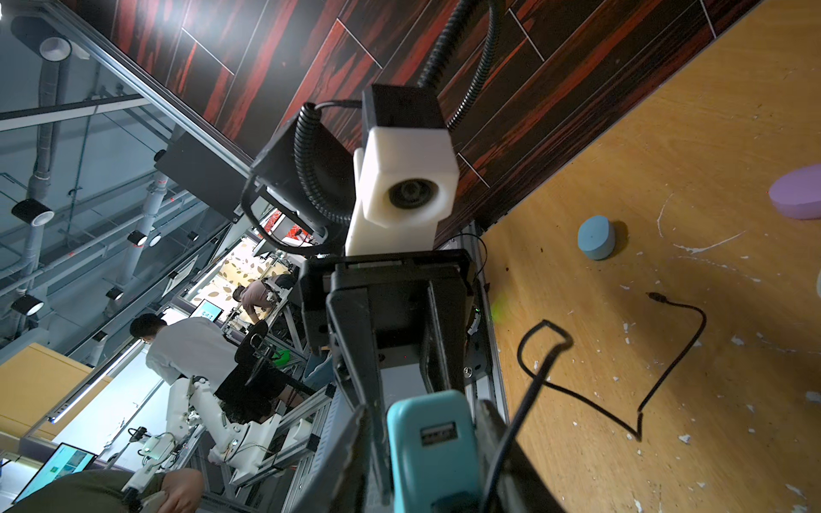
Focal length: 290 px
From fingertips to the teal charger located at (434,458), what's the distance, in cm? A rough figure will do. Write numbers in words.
Two centimetres.

